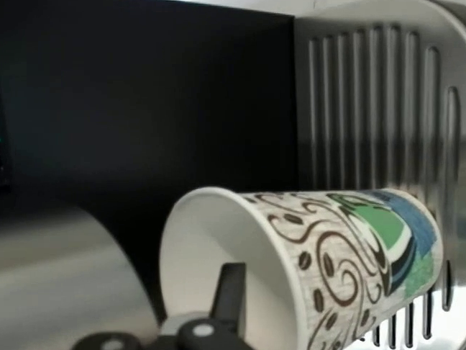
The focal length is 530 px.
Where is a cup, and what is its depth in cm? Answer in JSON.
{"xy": [340, 259], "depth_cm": 19.6}
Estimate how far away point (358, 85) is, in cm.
27.5
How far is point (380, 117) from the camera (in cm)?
26.9
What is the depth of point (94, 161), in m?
0.230
